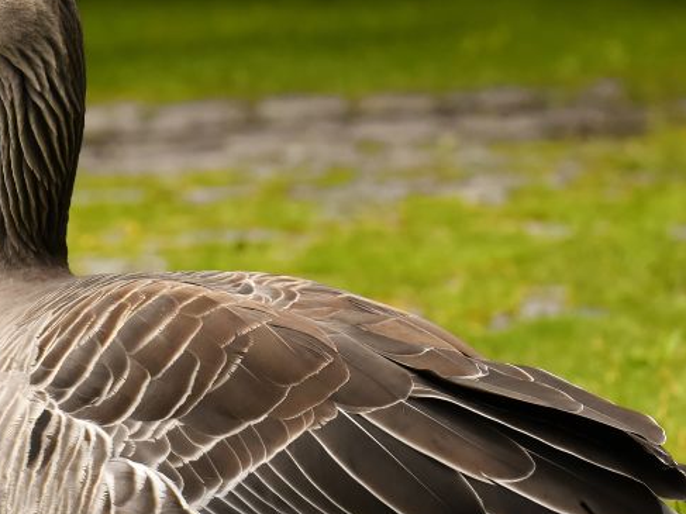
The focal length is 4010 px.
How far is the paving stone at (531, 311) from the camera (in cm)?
1789.1
